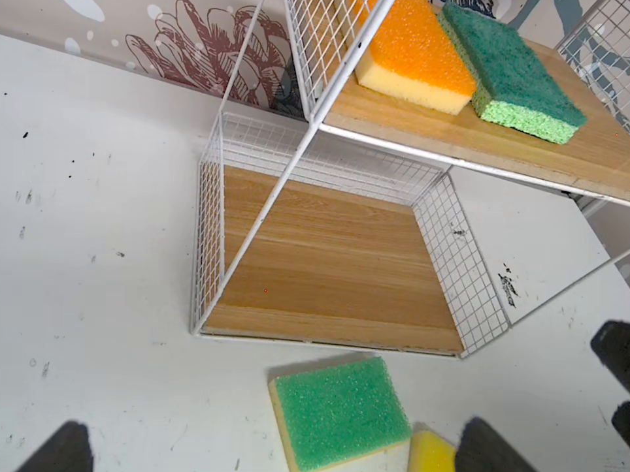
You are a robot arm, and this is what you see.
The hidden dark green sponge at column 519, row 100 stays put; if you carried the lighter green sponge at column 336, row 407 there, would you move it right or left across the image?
right

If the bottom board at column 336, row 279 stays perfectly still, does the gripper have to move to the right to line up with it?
yes

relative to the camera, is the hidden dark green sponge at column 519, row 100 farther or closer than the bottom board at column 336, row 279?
closer

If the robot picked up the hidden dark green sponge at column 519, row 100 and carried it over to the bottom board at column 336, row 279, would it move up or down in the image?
down

